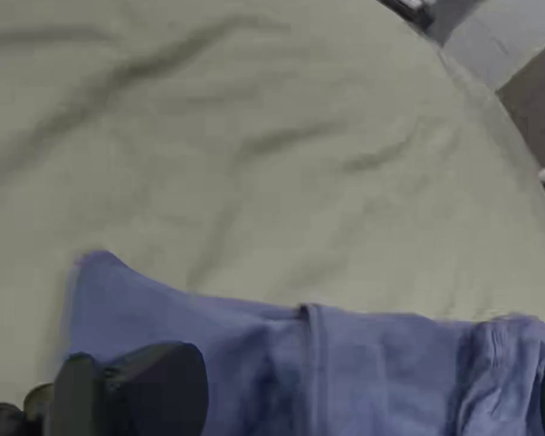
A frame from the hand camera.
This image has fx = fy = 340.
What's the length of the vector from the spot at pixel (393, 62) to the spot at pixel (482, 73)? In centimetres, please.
Close to 307.3 cm.
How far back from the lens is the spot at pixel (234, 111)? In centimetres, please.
It's roughly 25.4 cm from the lens.
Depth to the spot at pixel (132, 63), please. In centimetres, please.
Approximately 22.2 cm.
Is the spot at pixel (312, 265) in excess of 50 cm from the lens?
No.
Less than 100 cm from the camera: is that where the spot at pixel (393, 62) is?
Yes.
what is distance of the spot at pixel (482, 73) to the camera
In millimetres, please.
It's 2691 mm away.
